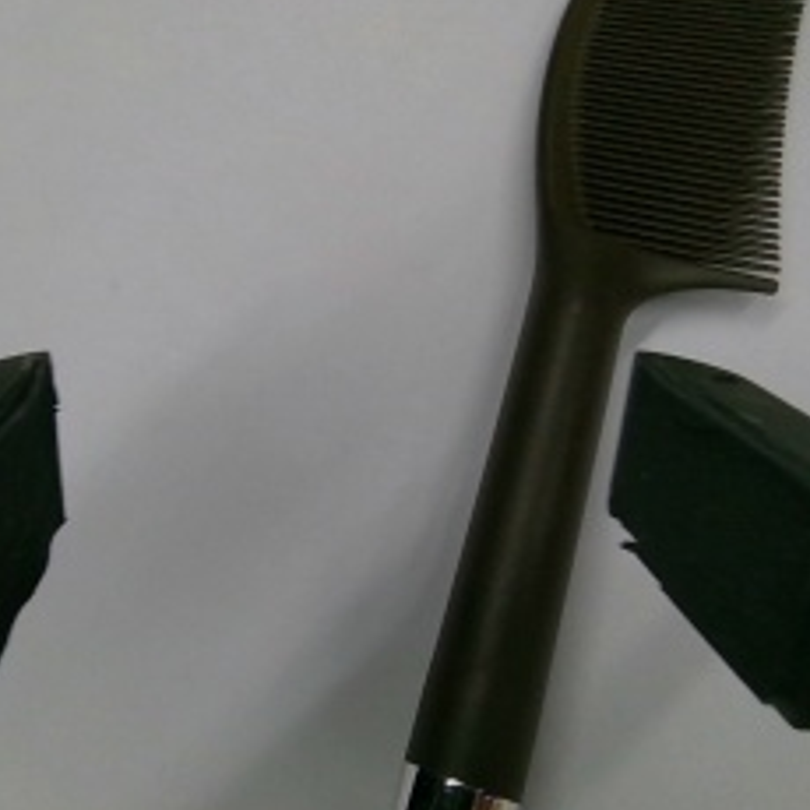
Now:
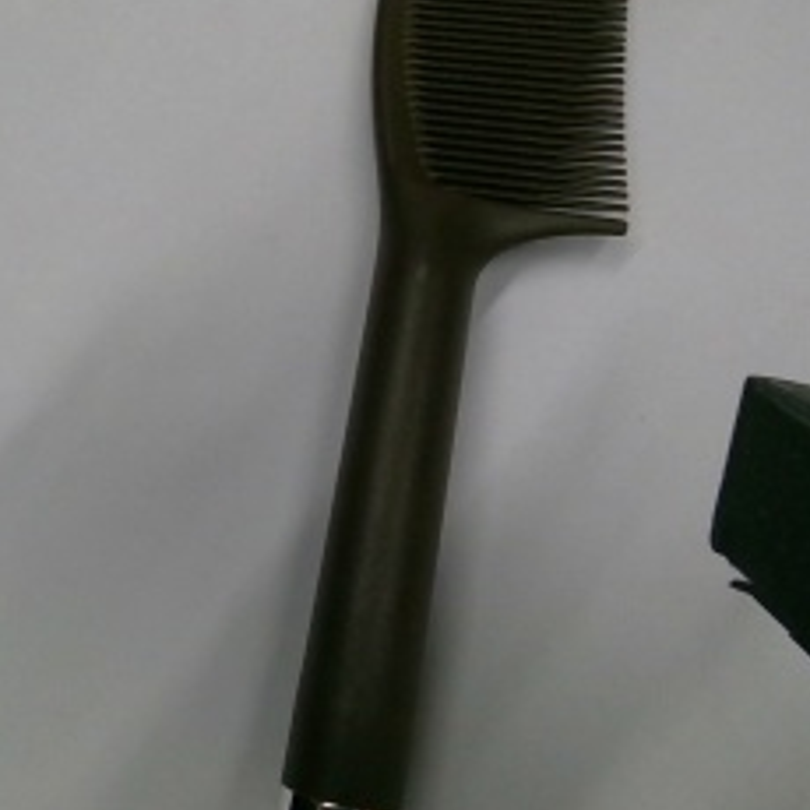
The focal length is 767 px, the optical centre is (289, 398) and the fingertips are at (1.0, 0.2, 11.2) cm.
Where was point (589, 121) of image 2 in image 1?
[748, 188]
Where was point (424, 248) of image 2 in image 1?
[579, 285]
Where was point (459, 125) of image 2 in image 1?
[621, 181]
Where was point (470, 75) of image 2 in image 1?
[634, 137]
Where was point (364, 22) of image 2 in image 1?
[533, 82]
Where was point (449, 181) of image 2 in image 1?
[606, 230]
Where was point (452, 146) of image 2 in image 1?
[612, 199]
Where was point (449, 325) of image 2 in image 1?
[598, 357]
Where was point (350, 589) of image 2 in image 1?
[488, 584]
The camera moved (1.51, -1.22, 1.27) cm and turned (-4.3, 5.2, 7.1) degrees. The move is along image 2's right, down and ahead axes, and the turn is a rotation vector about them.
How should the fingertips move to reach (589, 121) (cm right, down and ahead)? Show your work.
In image 1: (748, 188)
Lens distortion: small
With the camera's turn undone = (748, 188) rotated by (4.3, -5.2, -7.1) degrees = (637, 86)
Parallax in x = 637 - 589 = 48 px
Pixels from centre = 637 - 289 = 348 px
Depth = (focal length * move right - pixels from centre * move ahead) / parallax = (767 * 1.51 - 348 * 1.27) / 48 = (1158.17 - 441.96) / 48 = 716.21 / 48 = 14.9 cm
Right of the camera = (x - centre x) * depth / focal length = (589 - 289) * 14.9 / 767 = 5.8 cm
Down from the camera = (y - centre y) * depth / focal length = (121 - 398) * 14.9 / 767 = -5.4 cm
From the fingertips = (right, down, depth) - fingertips = (5.8, -5.4, 14.9) - (1.0, 0.2, 11.2) = (4.8, -5.6, 3.7) cm
Between the fingers? no
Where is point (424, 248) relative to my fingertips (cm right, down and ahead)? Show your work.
In image 1: (579, 285)
Lens distortion: small
With the camera's turn undone = (579, 285) rotated by (4.3, -5.2, -7.1) degrees = (487, 199)
Parallax in x = 487 - 424 = 63 px
Pixels from centre = 487 - 289 = 198 px
Depth = (focal length * move right - pixels from centre * move ahead) / parallax = (767 * 1.51 - 198 * 1.27) / 63 = (1158.17 - 251.46) / 63 = 906.71 / 63 = 14.4 cm
Right of the camera = (x - centre x) * depth / focal length = (424 - 289) * 14.4 / 767 = 2.5 cm
Down from the camera = (y - centre y) * depth / focal length = (248 - 398) * 14.4 / 767 = -2.8 cm
From the fingertips = (right, down, depth) - fingertips = (2.5, -2.8, 14.4) - (1.0, 0.2, 11.2) = (1.5, -3.0, 3.2) cm
Between the fingers? no
